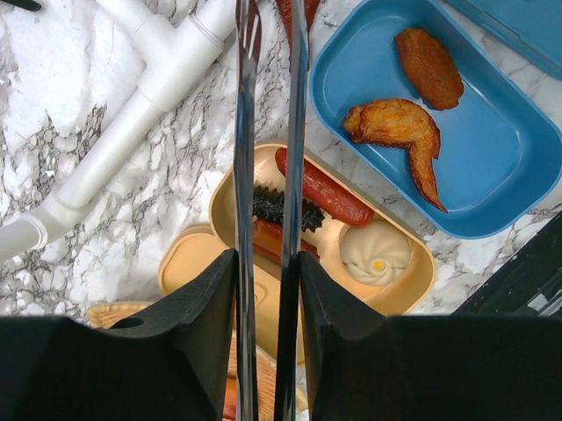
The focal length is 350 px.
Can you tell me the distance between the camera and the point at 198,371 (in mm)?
82

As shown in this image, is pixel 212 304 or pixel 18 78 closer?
pixel 212 304

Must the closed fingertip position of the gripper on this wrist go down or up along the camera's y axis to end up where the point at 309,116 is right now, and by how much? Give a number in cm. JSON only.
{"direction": "up", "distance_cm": 10.0}

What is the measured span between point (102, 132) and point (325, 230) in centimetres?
22.0

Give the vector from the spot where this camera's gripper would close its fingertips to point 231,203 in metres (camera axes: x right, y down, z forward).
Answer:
(-0.040, -0.029, 0.158)

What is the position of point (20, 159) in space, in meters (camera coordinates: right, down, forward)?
(-0.252, -0.053, 0.325)

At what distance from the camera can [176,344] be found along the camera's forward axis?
0.214 ft

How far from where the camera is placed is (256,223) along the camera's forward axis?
282 millimetres

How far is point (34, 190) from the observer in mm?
335

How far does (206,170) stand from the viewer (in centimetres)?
31.0

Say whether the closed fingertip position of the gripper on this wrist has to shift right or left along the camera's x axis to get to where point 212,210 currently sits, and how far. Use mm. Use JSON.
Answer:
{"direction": "left", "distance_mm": 51}

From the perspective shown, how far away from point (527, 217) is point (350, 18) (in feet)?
0.74

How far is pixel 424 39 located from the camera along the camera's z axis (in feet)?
0.80

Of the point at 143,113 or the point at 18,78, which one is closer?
the point at 143,113

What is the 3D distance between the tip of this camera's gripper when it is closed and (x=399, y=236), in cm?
16.9

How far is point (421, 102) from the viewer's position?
0.27 metres

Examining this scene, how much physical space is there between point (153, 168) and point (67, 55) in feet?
0.38

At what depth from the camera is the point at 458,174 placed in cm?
28.3

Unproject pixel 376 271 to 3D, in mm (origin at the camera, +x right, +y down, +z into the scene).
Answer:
(76, 47, 284)

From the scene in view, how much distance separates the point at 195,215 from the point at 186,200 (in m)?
0.02

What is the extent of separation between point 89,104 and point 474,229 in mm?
342

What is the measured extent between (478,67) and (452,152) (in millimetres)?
65

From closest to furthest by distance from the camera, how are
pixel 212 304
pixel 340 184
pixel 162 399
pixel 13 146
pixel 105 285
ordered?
pixel 162 399 → pixel 212 304 → pixel 340 184 → pixel 13 146 → pixel 105 285

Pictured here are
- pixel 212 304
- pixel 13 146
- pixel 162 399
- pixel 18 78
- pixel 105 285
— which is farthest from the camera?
pixel 105 285

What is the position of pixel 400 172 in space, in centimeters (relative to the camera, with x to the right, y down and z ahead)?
(9.7, -3.5, 28.5)

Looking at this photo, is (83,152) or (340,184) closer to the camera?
(340,184)

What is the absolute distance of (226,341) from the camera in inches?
4.69
